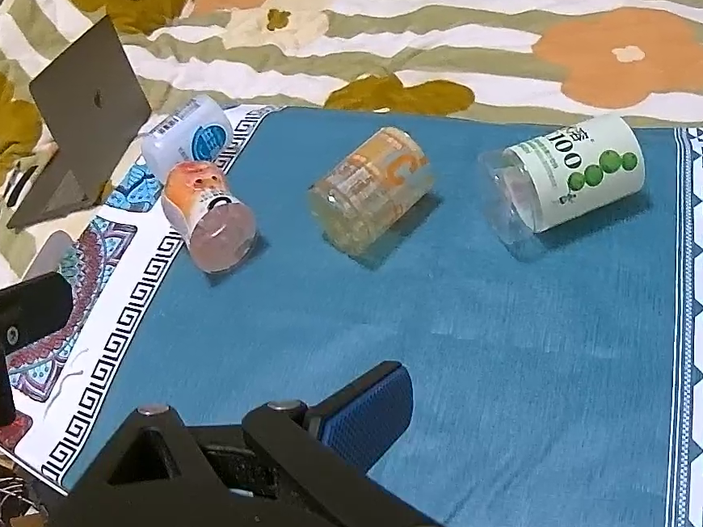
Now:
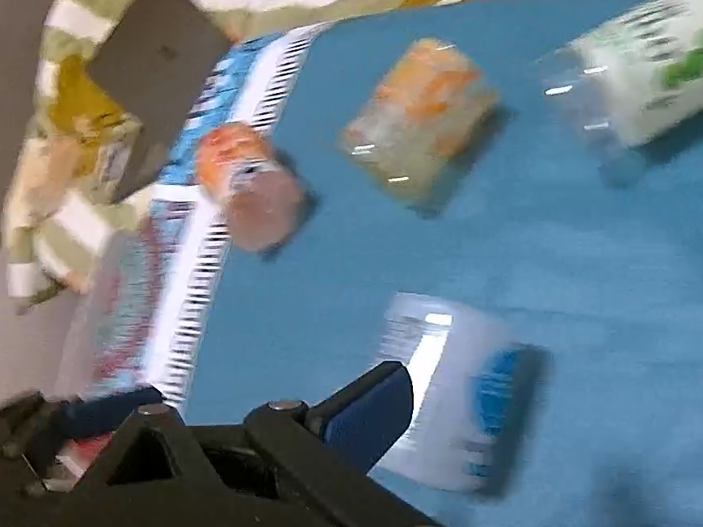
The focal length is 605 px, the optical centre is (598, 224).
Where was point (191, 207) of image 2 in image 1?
[131, 230]
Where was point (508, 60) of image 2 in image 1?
[442, 161]
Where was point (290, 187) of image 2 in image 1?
[248, 223]
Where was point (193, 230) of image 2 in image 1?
[134, 250]
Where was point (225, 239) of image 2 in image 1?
[170, 261]
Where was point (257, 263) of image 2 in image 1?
[203, 285]
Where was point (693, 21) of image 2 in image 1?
[598, 144]
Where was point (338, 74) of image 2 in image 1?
[290, 148]
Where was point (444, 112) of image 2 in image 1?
[400, 185]
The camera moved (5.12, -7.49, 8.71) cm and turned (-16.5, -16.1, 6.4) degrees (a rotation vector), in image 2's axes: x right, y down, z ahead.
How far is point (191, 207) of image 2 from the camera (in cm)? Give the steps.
Same point in image 1: (131, 230)
Lens distortion: too large to triangulate
Depth ≈ 40.9 cm
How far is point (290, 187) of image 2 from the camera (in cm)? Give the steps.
Same point in image 1: (248, 223)
Lens distortion: too large to triangulate
Depth ≈ 34.8 cm
